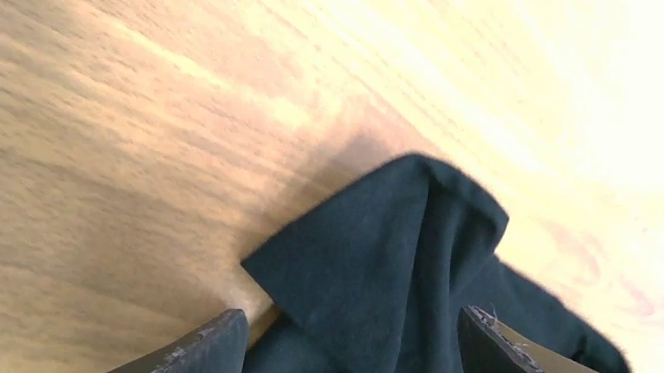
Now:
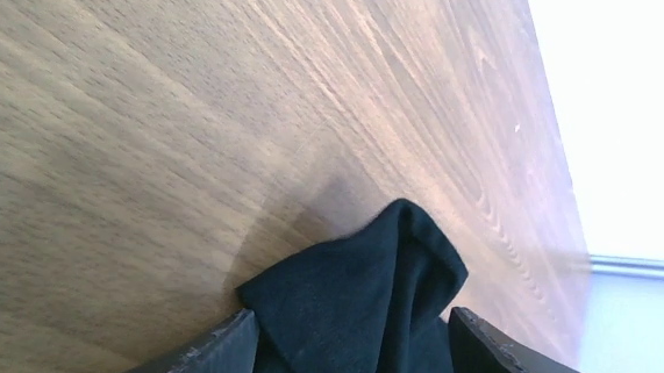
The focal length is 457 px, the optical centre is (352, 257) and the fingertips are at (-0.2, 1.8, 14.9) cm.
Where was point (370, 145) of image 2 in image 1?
[407, 91]
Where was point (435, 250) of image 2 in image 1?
[468, 199]
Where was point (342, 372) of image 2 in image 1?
[361, 329]
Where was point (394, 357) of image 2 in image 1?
[432, 307]
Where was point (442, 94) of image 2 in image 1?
[501, 22]
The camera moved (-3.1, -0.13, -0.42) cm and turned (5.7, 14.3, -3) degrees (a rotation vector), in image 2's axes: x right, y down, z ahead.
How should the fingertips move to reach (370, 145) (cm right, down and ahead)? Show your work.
Match in image 1: (407, 91)
Lens distortion: small
With the camera's turn undone = (407, 91) rotated by (-5.7, -14.3, 3) degrees = (300, 141)
Shift in x = 300 - 370 = -70 px
Pixels from centre = 300 - 352 = -52 px
Depth = (focal length * move right - pixels from centre * move ahead) / shift = (457 * (-3.1) - (-52) * (-0.42)) / (-70) = (-1416.7 - 21.84) / (-70) = -1438.54 / (-70) = 20.6 cm
Right of the camera = (x - centre x) * depth / focal length = (370 - 352) * 20.6 / 457 = 0.8 cm
Down from the camera = (y - centre y) * depth / focal length = (145 - 257) * 20.6 / 457 = -5.0 cm
Offset = (right, down, depth) - fingertips = (0.8, -5.0, 20.6) - (-0.2, 1.8, 14.9) = (1.0, -6.8, 5.7) cm
If I closed now, would that point be between the fingertips? no
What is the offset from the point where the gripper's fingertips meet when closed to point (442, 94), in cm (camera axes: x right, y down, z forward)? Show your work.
Match in image 1: (501, 22)
Lens distortion: small
With the camera's turn undone = (501, 22) rotated by (-5.7, -14.3, 3) degrees = (388, 91)
Shift in x = 388 - 442 = -54 px
Pixels from centre = 388 - 352 = 36 px
Depth = (focal length * move right - pixels from centre * move ahead) / shift = (457 * (-3.1) - 36 * (-0.42)) / (-54) = (-1416.7 - (-15.12)) / (-54) = -1401.58 / (-54) = 26.0 cm
Right of the camera = (x - centre x) * depth / focal length = (442 - 352) * 26.0 / 457 = 5.1 cm
Down from the camera = (y - centre y) * depth / focal length = (94 - 257) * 26.0 / 457 = -9.3 cm
Offset = (right, down, depth) - fingertips = (5.1, -9.3, 26.0) - (-0.2, 1.8, 14.9) = (5.3, -11.1, 11.1) cm
If I closed now, would that point be between the fingertips? no
